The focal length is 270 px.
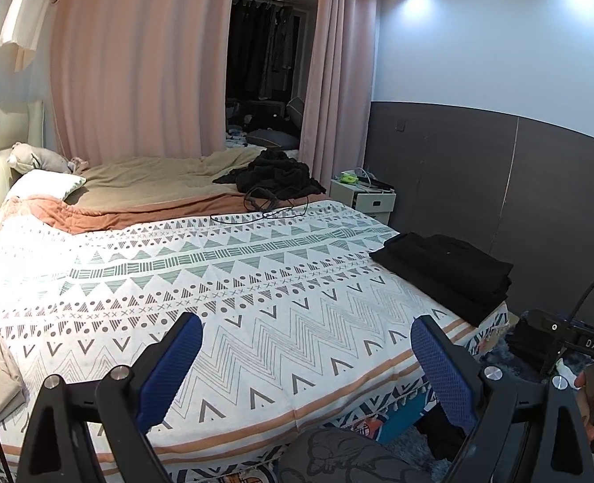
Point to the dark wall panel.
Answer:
(461,171)

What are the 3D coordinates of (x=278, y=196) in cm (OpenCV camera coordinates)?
(-8.5, -20.0, 121.8)

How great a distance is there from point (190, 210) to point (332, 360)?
86.9cm

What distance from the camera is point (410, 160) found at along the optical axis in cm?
183.9

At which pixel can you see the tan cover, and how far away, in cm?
(151, 184), 124.7 cm

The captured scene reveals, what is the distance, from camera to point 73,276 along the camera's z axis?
565mm

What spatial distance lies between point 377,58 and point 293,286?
7.422ft

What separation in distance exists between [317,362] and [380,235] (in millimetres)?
692

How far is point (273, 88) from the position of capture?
2.029m

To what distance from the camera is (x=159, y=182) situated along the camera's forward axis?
1288mm

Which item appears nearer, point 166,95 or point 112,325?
point 112,325

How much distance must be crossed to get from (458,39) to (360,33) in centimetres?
80.1

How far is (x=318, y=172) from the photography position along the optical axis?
6.429 ft

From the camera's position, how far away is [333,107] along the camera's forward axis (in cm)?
178.7

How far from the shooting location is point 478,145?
1.321 meters

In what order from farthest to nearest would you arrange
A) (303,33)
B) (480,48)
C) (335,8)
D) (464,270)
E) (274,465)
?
1. (303,33)
2. (335,8)
3. (480,48)
4. (464,270)
5. (274,465)

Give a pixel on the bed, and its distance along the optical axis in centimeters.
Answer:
(262,317), 53.5 centimeters

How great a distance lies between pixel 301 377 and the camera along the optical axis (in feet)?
1.310

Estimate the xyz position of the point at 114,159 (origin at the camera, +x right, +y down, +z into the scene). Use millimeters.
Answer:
(-1145, -508, 1370)

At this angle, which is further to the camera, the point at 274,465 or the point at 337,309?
the point at 337,309
